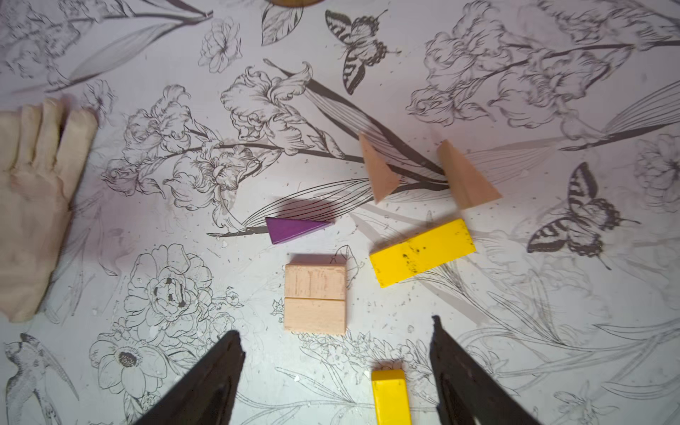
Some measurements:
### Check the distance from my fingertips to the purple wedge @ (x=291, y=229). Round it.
Approx. 5 in.

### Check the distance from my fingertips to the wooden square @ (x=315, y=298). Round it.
Approx. 5 in.

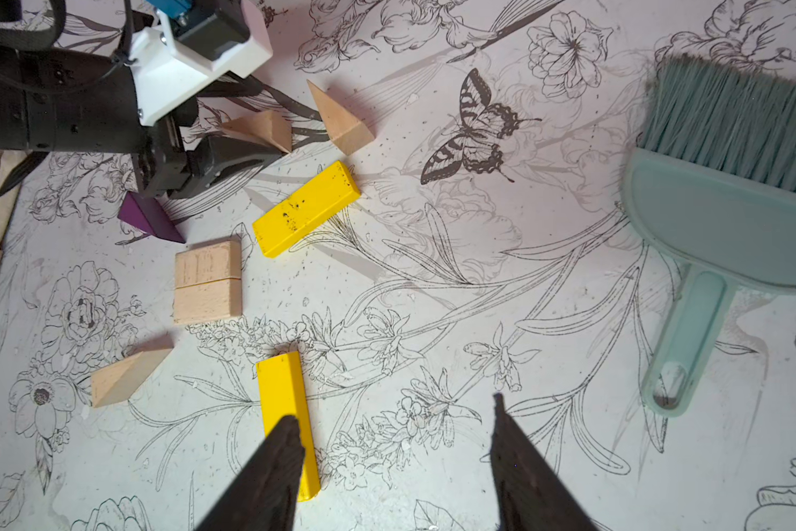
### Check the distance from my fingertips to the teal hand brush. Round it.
Approx. 10 in.

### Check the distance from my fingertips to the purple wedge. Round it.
Approx. 13 in.

